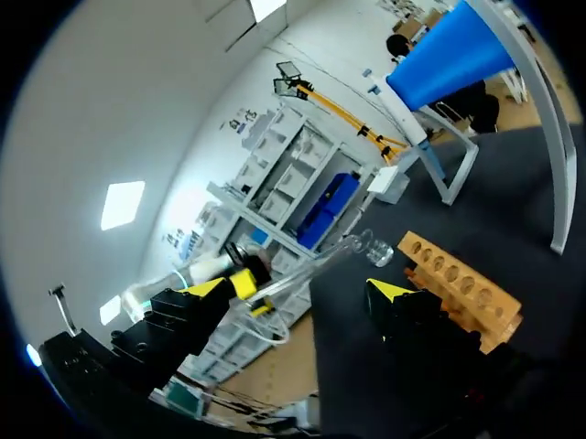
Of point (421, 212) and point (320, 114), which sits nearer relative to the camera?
point (421, 212)

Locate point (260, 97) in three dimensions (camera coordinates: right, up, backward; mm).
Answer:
(-481, 1537, -2198)

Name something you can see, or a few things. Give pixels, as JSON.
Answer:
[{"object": "rack", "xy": [462, 283]}, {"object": "tube", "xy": [341, 250]}]

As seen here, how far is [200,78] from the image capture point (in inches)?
62.90

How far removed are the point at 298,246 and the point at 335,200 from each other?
604mm

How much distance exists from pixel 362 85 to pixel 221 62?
6.072 feet

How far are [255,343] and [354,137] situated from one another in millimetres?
3327

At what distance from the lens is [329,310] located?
20.05 inches

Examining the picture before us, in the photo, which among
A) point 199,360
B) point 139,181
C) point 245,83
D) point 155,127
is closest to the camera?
point 155,127

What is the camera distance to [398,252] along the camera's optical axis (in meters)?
0.403

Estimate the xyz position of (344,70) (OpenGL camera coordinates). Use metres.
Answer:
(0.661, 1.970, -2.076)

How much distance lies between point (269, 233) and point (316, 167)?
810mm

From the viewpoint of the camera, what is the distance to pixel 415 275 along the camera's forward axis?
9.05 inches

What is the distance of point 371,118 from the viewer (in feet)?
7.118

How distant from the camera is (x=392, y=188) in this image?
1.762 feet

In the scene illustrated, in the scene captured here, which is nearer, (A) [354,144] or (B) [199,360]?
(A) [354,144]

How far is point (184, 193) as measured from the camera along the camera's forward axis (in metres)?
2.442

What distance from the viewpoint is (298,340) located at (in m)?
1.859
